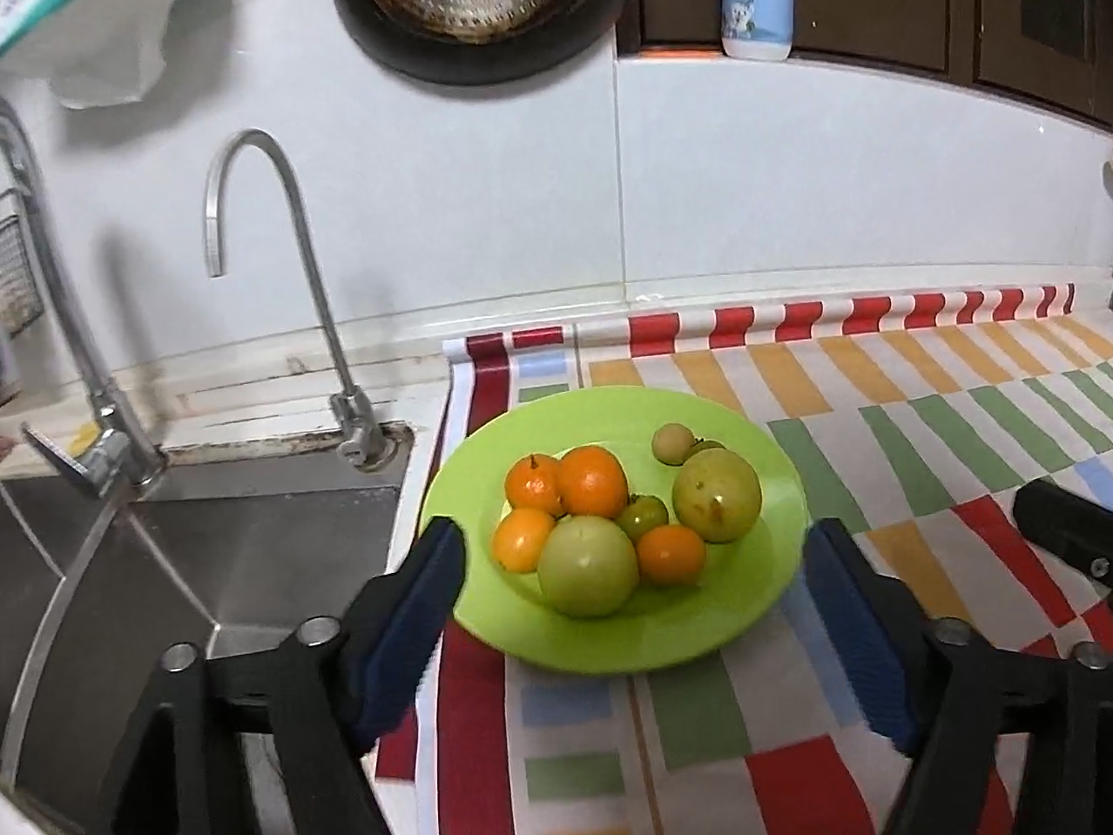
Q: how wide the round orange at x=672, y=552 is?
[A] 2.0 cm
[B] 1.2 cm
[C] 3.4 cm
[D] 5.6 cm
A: [C] 3.4 cm
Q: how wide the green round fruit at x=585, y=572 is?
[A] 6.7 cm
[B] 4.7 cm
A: [B] 4.7 cm
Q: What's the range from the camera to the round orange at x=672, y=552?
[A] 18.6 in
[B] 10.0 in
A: [B] 10.0 in
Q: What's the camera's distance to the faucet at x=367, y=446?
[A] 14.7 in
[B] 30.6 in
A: [A] 14.7 in
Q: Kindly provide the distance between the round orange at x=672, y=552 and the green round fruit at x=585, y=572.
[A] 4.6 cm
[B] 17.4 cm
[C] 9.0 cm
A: [A] 4.6 cm
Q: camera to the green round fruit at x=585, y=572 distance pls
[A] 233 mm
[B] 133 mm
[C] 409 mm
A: [A] 233 mm
